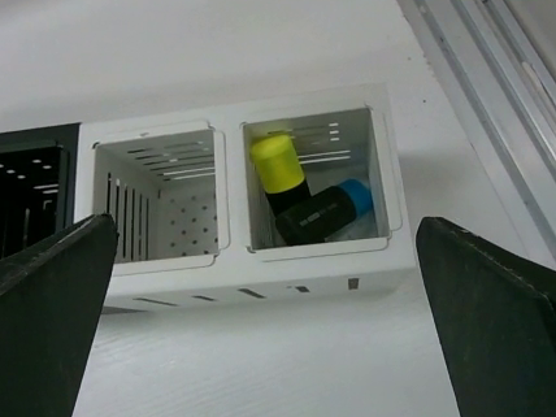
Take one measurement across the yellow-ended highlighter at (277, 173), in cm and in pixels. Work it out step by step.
Real size ≈ 2.5 cm
Endpoints: (261, 180), (299, 165)
Size in pixels = √((299 − 261)² + (180 − 165)²) = 41 px
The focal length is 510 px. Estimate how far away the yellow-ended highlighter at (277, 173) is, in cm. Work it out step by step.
Depth = focal length × real size ÷ size in pixels = 510 × 2.5 ÷ 41 = 31.1 cm
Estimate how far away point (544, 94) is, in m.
0.43
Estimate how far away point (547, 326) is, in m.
0.08
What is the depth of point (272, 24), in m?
0.47
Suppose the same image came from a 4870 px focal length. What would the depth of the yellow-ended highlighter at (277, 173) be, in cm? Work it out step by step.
Depth = focal length × real size ÷ size in pixels = 4870 × 2.5 ÷ 41 = 297.0 cm
